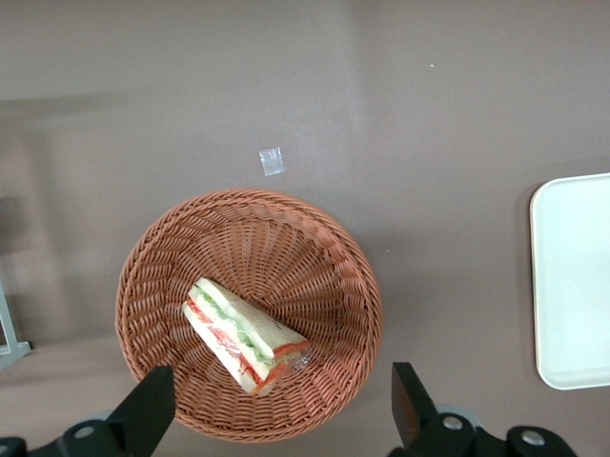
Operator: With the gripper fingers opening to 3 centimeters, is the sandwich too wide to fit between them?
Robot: Yes.
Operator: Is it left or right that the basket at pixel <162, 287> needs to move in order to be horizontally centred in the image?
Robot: Right.
